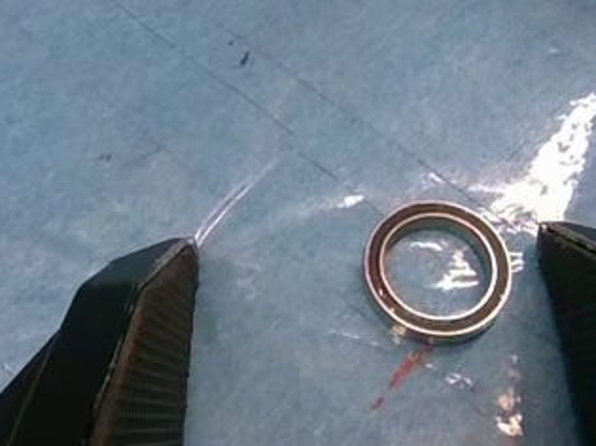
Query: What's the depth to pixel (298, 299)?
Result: 10.9 centimetres
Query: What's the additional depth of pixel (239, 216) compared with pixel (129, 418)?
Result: 4.2 centimetres
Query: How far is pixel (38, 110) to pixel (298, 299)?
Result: 5.9 centimetres
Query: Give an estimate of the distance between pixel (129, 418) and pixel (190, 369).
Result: 3.0 centimetres
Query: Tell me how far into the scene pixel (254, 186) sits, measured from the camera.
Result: 11.9 centimetres
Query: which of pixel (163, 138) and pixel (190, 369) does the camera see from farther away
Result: pixel (163, 138)
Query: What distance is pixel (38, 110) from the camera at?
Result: 13.1 centimetres
